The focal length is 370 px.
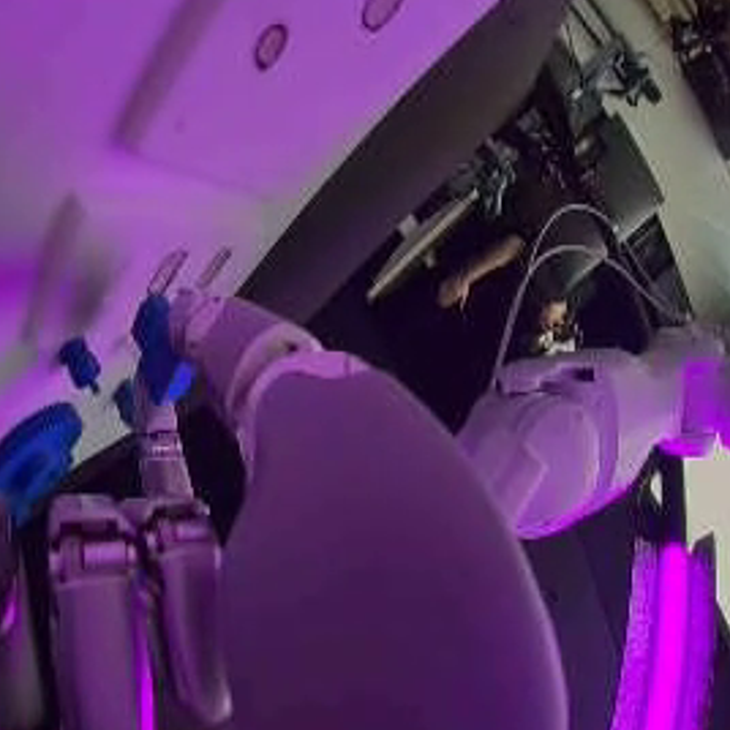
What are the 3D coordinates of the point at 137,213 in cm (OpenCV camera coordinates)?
(-6.8, -4.2, 10.0)

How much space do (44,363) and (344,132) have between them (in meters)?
0.166

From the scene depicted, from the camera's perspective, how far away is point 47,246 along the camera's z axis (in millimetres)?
76

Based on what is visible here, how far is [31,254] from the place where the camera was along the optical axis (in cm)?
7.2

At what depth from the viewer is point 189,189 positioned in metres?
0.116

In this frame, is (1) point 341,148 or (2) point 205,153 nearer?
(2) point 205,153

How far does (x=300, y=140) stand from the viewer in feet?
0.498

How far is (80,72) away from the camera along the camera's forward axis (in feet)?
0.177

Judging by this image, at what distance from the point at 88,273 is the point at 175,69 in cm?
5.9

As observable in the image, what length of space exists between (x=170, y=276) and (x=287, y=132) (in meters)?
0.069

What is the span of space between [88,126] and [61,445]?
0.466 feet

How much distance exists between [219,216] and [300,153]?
4.5 centimetres

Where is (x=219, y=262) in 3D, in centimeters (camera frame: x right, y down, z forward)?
(-7.2, -4.4, 17.7)

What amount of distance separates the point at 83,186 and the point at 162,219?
1.49 inches

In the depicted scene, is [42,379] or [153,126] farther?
[42,379]

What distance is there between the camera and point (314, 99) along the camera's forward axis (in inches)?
5.25

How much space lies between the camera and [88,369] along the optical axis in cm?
12.1

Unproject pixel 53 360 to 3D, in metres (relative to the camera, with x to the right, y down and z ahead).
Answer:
(-0.125, -0.007, 0.114)

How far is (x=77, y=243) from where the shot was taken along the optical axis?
8.2 centimetres

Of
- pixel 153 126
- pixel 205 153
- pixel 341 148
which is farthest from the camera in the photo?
pixel 341 148

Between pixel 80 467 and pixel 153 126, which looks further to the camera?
pixel 80 467

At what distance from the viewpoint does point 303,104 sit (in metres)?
0.131

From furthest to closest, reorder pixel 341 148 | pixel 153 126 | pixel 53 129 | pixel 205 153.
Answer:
pixel 341 148, pixel 205 153, pixel 153 126, pixel 53 129
